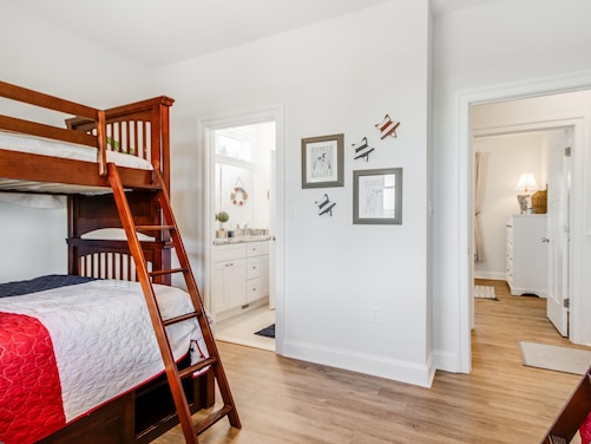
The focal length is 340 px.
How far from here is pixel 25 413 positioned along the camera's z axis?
1.28 meters

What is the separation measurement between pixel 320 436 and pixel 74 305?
1.42 meters

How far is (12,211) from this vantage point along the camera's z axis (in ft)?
8.68

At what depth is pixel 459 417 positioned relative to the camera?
197 centimetres

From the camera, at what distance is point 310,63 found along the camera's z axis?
276cm

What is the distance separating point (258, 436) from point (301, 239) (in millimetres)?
1424

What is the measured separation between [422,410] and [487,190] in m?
5.12

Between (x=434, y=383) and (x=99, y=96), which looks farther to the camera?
(x=99, y=96)

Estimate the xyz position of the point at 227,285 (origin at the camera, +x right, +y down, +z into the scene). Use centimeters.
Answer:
(-77, 71, 386)

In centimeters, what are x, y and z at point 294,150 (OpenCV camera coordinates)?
(-1, -59, 283)

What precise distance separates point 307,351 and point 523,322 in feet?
8.27

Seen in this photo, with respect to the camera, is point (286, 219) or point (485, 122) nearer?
point (286, 219)

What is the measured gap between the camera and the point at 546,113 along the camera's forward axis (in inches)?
122

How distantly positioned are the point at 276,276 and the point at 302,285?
0.26m

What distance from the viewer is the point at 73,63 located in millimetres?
3005

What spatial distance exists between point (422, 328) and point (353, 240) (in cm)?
78

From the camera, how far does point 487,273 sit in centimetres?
607

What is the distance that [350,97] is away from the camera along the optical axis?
2.60 meters

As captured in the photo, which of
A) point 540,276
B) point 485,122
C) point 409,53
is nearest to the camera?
point 409,53

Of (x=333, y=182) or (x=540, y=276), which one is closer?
(x=333, y=182)

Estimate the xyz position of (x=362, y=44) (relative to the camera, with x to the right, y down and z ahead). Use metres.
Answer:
(0.51, -1.35, 2.56)

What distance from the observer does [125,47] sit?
322cm

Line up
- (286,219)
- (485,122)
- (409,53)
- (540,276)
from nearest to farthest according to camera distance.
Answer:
(409,53), (286,219), (485,122), (540,276)
